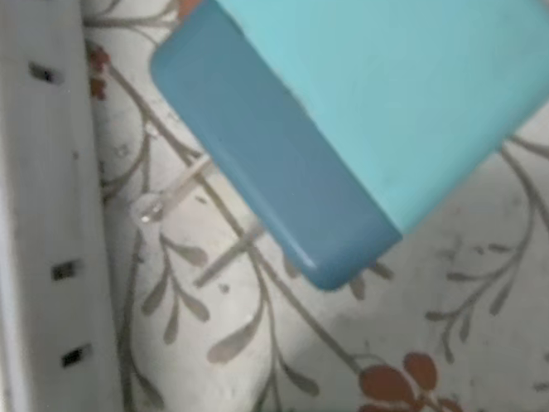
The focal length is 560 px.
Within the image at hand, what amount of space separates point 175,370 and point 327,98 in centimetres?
5.9

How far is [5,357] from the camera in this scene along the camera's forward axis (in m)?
0.081

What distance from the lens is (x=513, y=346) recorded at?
9.2 centimetres

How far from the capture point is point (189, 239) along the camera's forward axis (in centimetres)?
10.5

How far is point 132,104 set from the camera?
0.107 meters

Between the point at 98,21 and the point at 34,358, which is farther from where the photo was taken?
the point at 98,21

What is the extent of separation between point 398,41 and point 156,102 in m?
0.052

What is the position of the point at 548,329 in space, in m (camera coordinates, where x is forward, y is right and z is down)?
(0.091, 0.047, 0.020)

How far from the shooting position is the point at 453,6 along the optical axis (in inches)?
2.75

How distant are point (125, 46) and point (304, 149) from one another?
0.166 feet

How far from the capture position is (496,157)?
93 millimetres

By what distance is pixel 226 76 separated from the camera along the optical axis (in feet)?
0.248

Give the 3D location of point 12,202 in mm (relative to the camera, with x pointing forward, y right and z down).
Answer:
(83, -36, 0)

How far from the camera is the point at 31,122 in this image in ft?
0.290

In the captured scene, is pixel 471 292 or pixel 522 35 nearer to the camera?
pixel 522 35

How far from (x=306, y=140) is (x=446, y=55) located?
2.1 centimetres

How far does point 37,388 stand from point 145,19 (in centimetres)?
6.2

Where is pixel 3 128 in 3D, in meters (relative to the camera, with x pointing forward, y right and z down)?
(0.083, -0.037, -0.010)

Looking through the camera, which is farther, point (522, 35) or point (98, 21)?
point (98, 21)

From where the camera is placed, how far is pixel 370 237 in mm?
73

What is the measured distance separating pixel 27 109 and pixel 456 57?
6.2 centimetres
